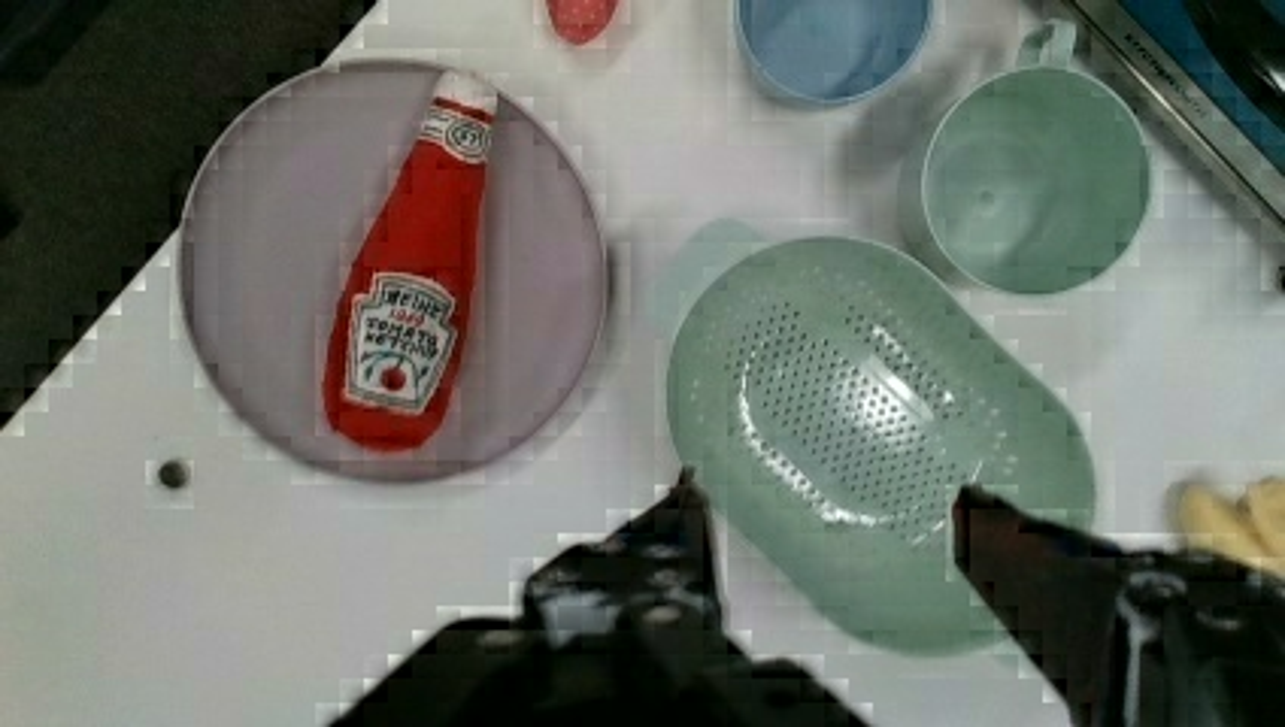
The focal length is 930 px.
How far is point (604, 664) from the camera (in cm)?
10.6
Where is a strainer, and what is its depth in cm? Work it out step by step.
Pixel: (853, 404)
Endpoints: (749, 535), (965, 314)
Apparent size = sqrt((965 - 749)**2 + (535 - 314)**2) = 309 px
Real size ~ 17.5 cm
Depth = focal length * real size / apparent size = 930 * 17.5 / 309 = 52.7 cm
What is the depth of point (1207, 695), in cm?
9.9
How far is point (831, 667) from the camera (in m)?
0.577
